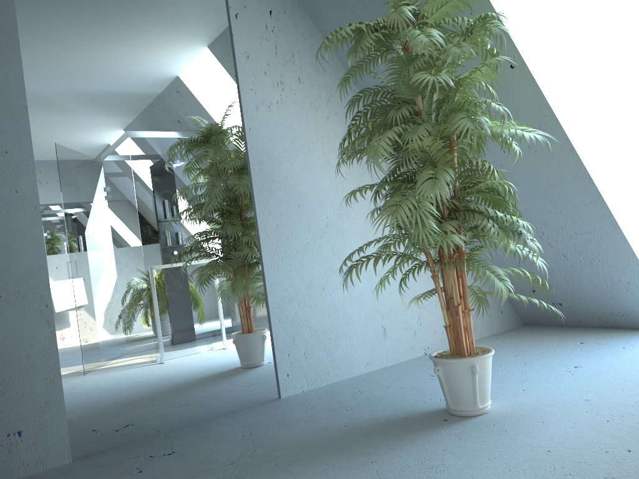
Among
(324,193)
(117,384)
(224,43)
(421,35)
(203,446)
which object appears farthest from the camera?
(324,193)

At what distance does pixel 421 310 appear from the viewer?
12.4 ft

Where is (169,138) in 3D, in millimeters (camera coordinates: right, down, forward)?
(-790, -534, 2914)

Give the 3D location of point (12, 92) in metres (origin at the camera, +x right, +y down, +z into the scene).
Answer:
(-1.39, -0.67, 2.51)

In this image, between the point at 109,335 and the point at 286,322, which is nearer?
the point at 109,335

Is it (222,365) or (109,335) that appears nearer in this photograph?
(109,335)

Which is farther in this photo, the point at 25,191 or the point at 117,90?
the point at 117,90

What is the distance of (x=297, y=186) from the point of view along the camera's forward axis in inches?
130

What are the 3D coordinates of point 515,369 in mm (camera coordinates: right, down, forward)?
(1080, 718, 3056)

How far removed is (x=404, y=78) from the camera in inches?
92.7

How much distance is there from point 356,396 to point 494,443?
100 cm

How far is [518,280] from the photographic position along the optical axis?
4044 mm

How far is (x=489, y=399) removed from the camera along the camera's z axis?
2.41 m

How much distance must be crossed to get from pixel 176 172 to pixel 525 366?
2.19 m

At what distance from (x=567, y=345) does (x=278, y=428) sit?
197cm

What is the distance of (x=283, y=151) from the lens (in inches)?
129

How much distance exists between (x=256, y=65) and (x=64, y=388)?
2004 mm

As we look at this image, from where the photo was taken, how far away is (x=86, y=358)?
2590 millimetres

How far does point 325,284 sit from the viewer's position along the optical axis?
3.36 meters

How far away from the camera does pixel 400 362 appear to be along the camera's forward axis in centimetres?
362

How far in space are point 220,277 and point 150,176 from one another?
0.65 m

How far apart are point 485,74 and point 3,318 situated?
96.4 inches

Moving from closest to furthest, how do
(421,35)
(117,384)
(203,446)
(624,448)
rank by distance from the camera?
(624,448) < (421,35) < (203,446) < (117,384)
